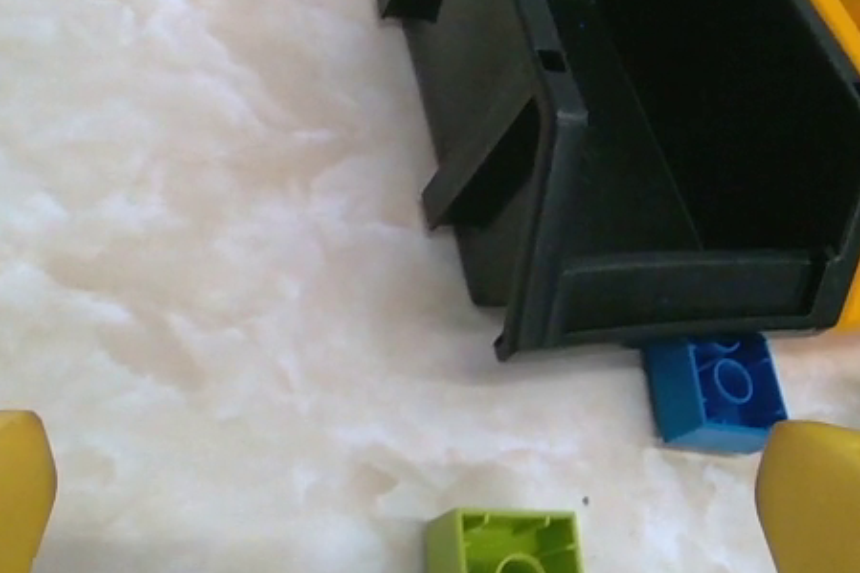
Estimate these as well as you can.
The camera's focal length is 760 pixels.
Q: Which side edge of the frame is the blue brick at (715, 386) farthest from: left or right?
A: left
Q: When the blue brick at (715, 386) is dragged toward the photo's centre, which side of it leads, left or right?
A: left
